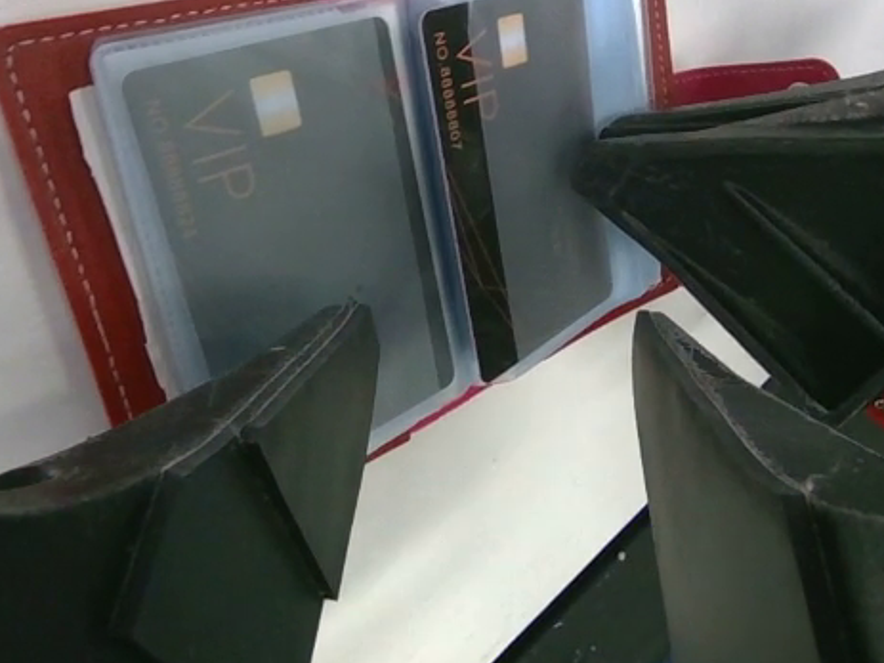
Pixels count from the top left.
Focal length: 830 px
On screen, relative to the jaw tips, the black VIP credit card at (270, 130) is higher.
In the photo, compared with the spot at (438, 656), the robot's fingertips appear higher.
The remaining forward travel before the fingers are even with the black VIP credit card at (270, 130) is 3 centimeters.
